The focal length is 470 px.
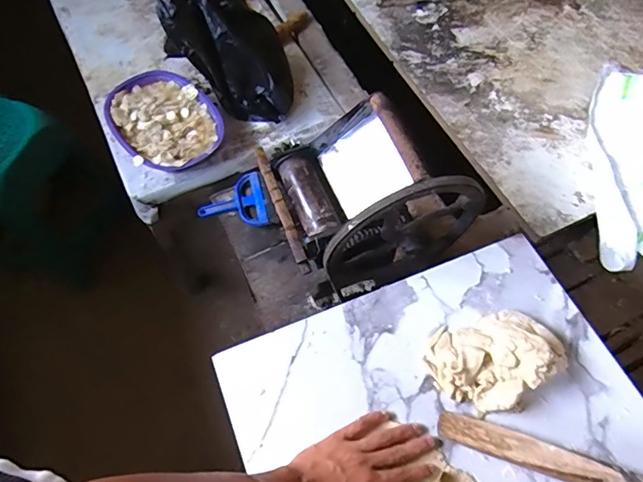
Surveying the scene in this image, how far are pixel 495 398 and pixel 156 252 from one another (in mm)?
1306

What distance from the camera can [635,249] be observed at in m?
0.889

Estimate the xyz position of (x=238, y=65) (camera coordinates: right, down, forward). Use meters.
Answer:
(-0.183, -0.388, 1.045)

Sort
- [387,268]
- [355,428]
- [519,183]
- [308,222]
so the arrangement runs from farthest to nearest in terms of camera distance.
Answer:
[519,183] → [387,268] → [308,222] → [355,428]

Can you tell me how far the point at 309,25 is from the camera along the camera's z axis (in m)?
1.296

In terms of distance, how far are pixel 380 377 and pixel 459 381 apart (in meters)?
0.100

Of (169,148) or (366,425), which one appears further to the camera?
(169,148)

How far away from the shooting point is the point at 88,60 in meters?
1.242

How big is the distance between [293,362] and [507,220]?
24.15 inches

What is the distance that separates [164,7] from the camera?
94.2cm

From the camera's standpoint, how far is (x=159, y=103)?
1090mm

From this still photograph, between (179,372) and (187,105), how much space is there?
892mm

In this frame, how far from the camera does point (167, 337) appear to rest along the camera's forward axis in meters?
1.564

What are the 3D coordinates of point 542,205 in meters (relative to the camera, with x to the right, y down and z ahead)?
(0.464, -0.074, 0.989)

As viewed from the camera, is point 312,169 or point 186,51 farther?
point 186,51

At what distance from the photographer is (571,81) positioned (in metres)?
1.156

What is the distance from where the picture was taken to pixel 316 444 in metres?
0.570

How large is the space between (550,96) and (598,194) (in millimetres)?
293

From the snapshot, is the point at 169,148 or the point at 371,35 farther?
the point at 371,35

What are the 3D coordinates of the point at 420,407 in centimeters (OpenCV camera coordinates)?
(12.6, 21.2, 60.0)

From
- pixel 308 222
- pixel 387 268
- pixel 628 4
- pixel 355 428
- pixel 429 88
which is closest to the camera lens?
pixel 355 428

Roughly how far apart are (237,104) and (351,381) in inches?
28.53

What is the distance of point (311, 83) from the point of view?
1.212 metres
